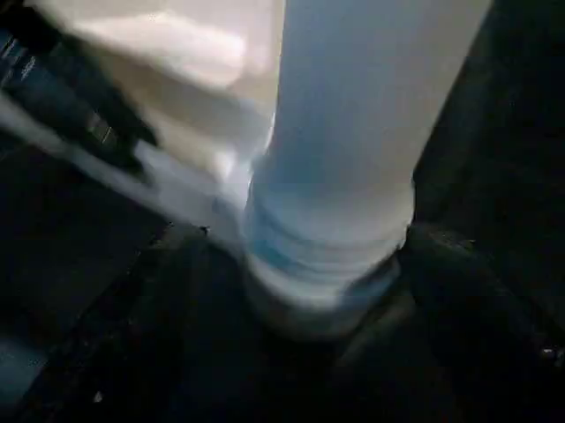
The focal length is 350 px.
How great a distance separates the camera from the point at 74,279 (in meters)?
0.14

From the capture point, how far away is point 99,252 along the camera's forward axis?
0.15 meters

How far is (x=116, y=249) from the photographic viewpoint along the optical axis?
0.503 feet

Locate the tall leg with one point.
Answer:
(335, 176)
